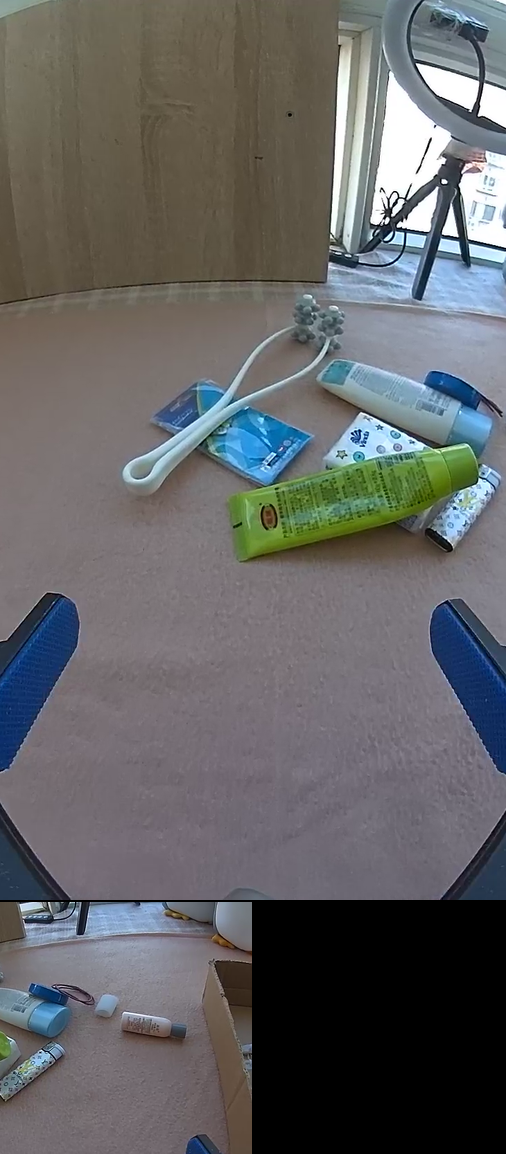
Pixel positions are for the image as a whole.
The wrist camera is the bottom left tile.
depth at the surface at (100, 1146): 20.7 cm.
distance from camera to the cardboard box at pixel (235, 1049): 20.6 cm.
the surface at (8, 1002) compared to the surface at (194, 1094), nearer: The surface at (194, 1094).
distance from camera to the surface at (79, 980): 36.4 cm.
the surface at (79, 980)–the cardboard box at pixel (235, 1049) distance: 23.7 cm.
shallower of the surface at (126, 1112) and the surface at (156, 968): The surface at (126, 1112).
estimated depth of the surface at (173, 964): 39.2 cm.
